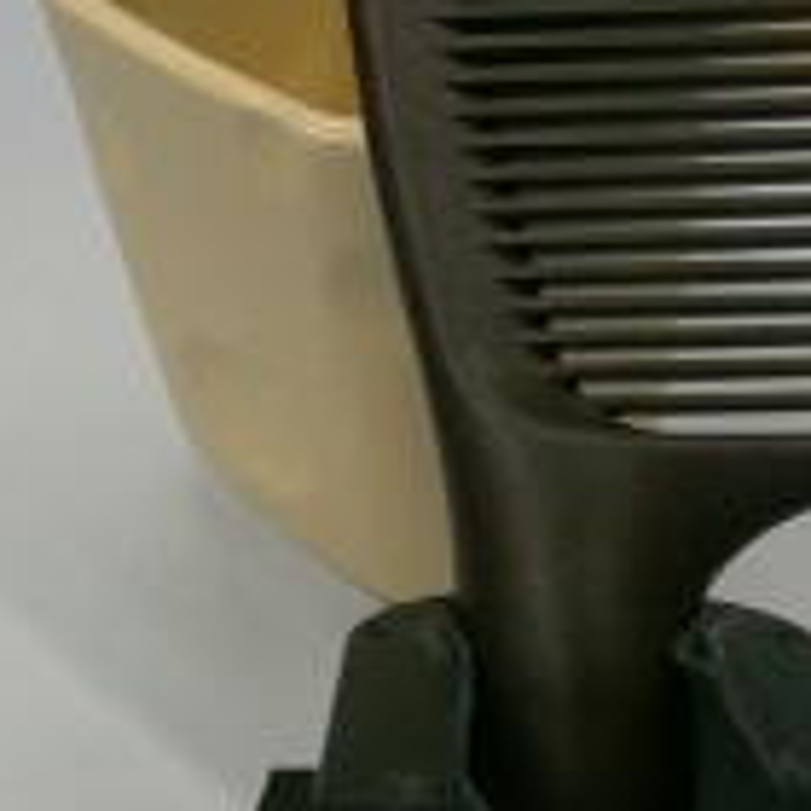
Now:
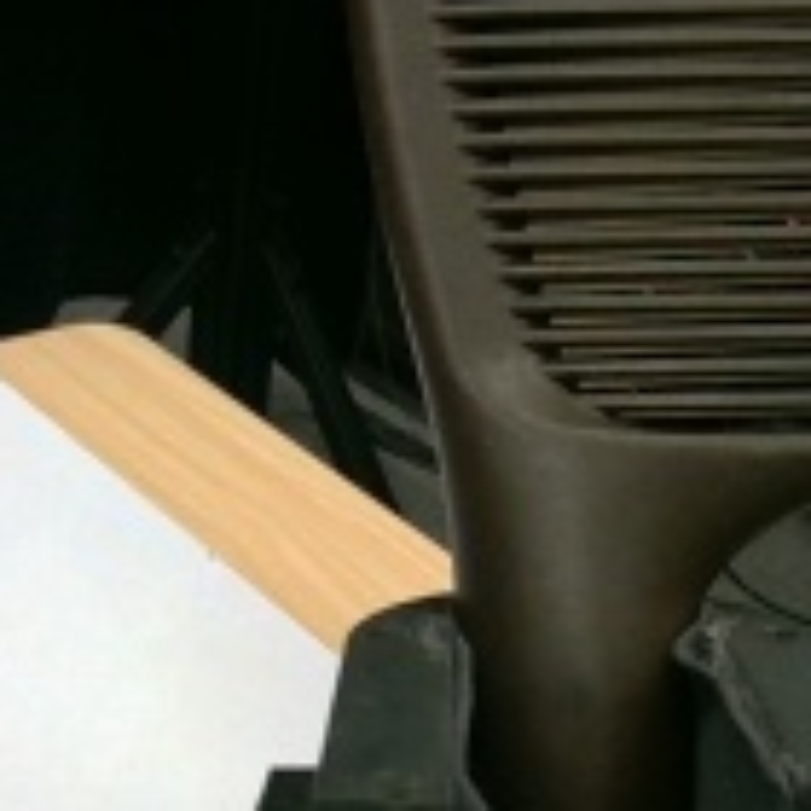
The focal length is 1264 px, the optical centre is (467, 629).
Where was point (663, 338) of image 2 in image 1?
moved
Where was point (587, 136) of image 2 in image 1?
moved
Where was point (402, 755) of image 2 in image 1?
on the gripper
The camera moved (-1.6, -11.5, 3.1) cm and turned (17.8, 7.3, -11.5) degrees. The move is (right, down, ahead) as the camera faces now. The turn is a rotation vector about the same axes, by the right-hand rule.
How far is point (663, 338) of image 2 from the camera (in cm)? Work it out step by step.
Same point in image 1: it moved, so can't triangulate
Depth ≈ 9.7 cm
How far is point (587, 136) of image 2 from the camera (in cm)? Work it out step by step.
Same point in image 1: it moved, so can't triangulate
Depth ≈ 9.6 cm
